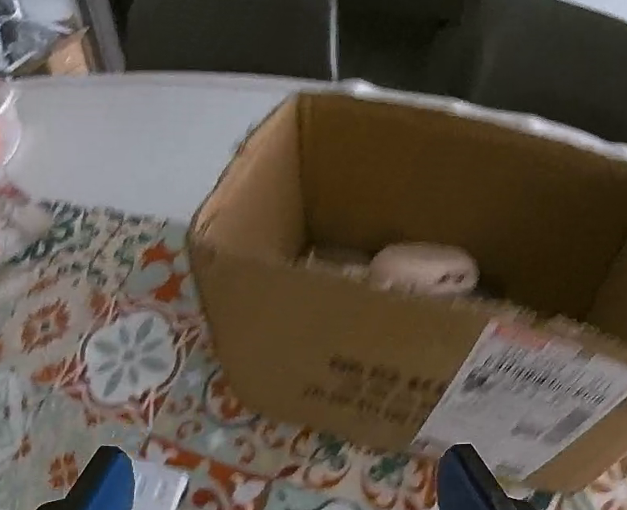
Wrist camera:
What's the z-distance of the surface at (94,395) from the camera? 32.9 centimeters
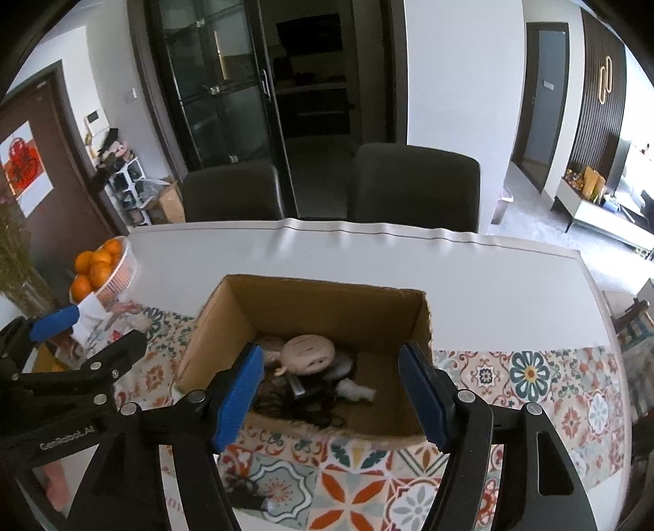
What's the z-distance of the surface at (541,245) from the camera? 47.3 centimeters
